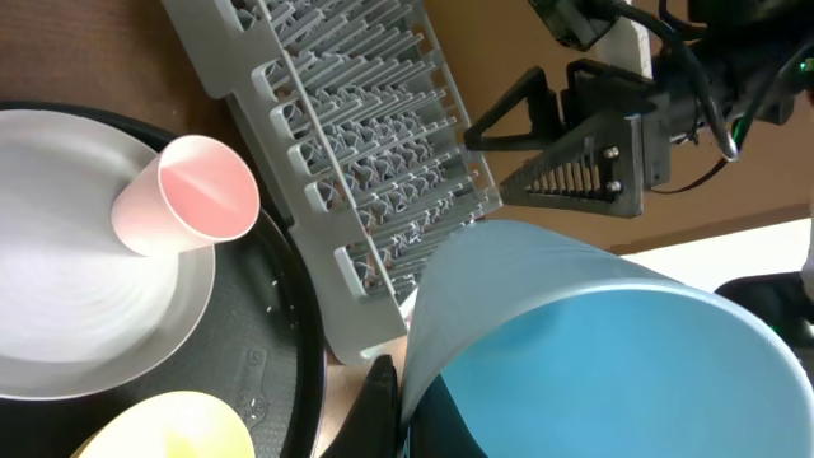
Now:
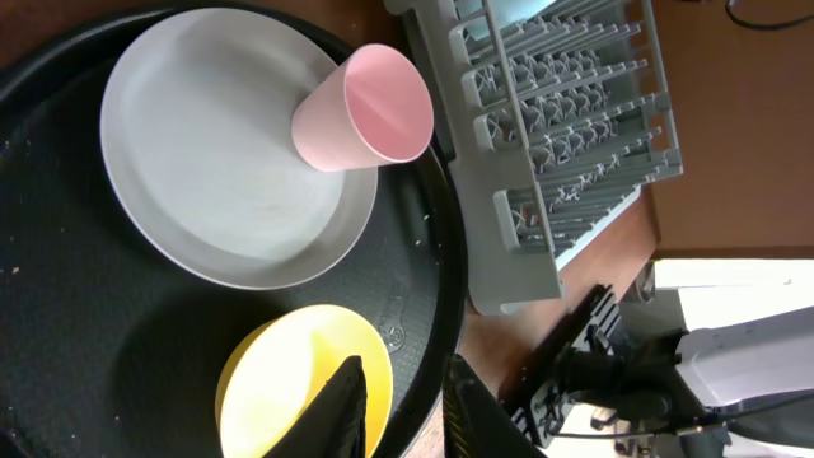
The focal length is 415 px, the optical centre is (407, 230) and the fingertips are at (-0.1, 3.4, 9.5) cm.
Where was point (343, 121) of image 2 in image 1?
[164, 210]
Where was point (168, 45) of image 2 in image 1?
out of view
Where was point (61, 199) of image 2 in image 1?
out of view
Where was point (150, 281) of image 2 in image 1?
out of view
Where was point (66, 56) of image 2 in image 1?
out of view
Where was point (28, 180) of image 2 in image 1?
out of view
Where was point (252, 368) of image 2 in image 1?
out of view
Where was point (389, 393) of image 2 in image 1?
out of view
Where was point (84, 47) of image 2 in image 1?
out of view
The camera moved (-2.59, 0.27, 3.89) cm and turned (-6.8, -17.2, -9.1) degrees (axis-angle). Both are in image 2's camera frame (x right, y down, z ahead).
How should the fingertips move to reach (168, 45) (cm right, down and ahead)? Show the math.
Same point in image 1: out of view, so can't triangulate
Estimated depth ≈ 24.9 cm
Right of the camera ≈ -14.6 cm
Down from the camera ≈ -11.3 cm
From the fingertips = (right, down, depth) - fingertips = (-14.6, -11.3, 24.9) - (-0.1, 3.4, 9.5) = (-14.5, -14.7, 15.4) cm
If I closed now, would that point be between the fingertips? no
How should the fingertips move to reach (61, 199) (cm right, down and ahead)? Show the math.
Same point in image 1: out of view, so can't triangulate
Estimated depth ≈ 21.8 cm
Right of the camera ≈ -18.5 cm
Down from the camera ≈ -1.7 cm
From the fingertips = (right, down, depth) - fingertips = (-18.5, -1.7, 21.8) - (-0.1, 3.4, 9.5) = (-18.4, -5.1, 12.3) cm
If I closed now, would that point be between the fingertips? no
